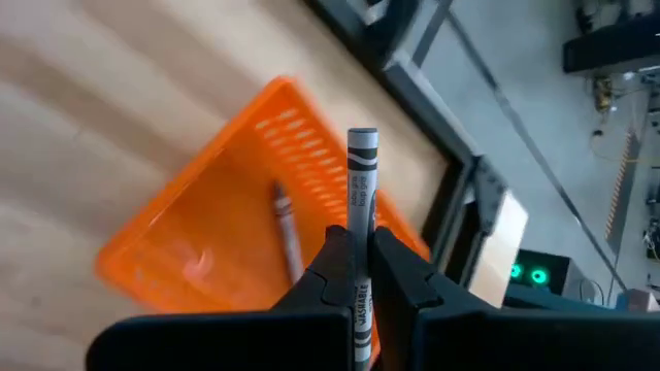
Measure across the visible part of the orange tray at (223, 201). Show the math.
Physical size ≈ 11.3 cm
Opposite edges: (155, 308), (331, 134)
Apparent size = √((331 - 155)² + (308 - 134)²) = 247 px
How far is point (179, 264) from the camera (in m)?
0.183
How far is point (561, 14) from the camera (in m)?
2.649
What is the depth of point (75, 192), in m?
0.157
